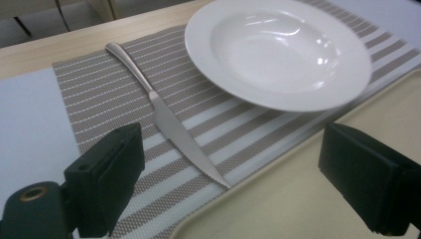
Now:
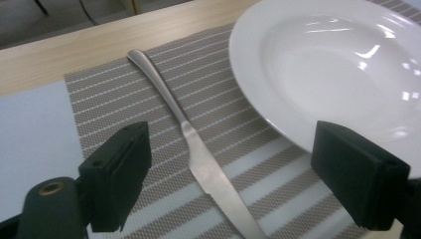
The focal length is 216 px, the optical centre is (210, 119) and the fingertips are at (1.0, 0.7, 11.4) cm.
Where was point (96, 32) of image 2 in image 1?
[79, 33]
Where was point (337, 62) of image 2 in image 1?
[270, 44]
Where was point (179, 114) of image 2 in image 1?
[147, 86]
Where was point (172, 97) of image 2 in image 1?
[143, 76]
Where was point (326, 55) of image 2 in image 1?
[262, 40]
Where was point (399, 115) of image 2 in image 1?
[317, 74]
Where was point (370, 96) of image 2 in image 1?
[296, 65]
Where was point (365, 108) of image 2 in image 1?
[293, 73]
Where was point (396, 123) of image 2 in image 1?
[316, 80]
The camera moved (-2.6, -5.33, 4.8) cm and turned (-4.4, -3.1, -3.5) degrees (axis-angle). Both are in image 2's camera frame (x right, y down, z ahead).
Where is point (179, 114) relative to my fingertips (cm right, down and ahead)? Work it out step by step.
Same point in image 1: (147, 86)
Lens distortion: small
Without the rotation = (147, 86) rotated by (4.4, 3.1, 3.5) degrees = (161, 66)
Shift in y = 66 - 114 = -48 px
Pixels from centre = 66 - 119 = -53 px
Depth = (focal length * move down - pixels from centre * move ahead) / shift = (216 * (-5.33) - (-53) * 4.8) / (-48) = (-1151.28 - (-254.4)) / (-48) = -896.88 / (-48) = 18.7 cm
Right of the camera = (x - centre x) * depth / focal length = (179 - 210) * 18.7 / 216 = -2.7 cm
Down from the camera = (y - centre y) * depth / focal length = (114 - 119) * 18.7 / 216 = -0.4 cm
From the fingertips = (right, down, depth) - fingertips = (-2.7, -0.4, 18.7) - (1.0, 0.7, 11.4) = (-3.7, -1.1, 7.3) cm
Is that point where the fingertips would close? no
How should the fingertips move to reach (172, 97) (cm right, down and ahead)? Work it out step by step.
Same point in image 1: (143, 76)
Lens distortion: small
Without the rotation = (143, 76) rotated by (4.4, 3.1, 3.5) degrees = (158, 56)
Shift in y = 56 - 97 = -41 px
Pixels from centre = 56 - 119 = -63 px
Depth = (focal length * move down - pixels from centre * move ahead) / shift = (216 * (-5.33) - (-63) * 4.8) / (-41) = (-1151.28 - (-302.4)) / (-41) = -848.88 / (-41) = 20.7 cm
Right of the camera = (x - centre x) * depth / focal length = (172 - 210) * 20.7 / 216 = -3.6 cm
Down from the camera = (y - centre y) * depth / focal length = (97 - 119) * 20.7 / 216 = -2.1 cm
From the fingertips = (right, down, depth) - fingertips = (-3.6, -2.1, 20.7) - (1.0, 0.7, 11.4) = (-4.6, -2.8, 9.3) cm
Is that point where the fingertips would close? no
